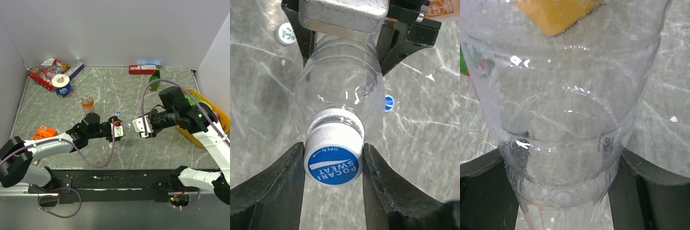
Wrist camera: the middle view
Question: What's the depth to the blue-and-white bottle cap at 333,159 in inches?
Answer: 5.3 in

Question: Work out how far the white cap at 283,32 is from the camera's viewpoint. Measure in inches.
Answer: 15.9 in

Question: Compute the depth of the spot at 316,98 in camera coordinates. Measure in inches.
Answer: 7.3 in

